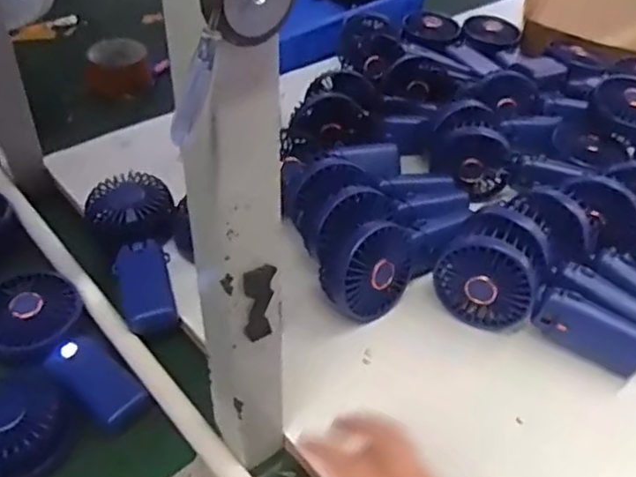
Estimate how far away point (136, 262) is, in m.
0.64
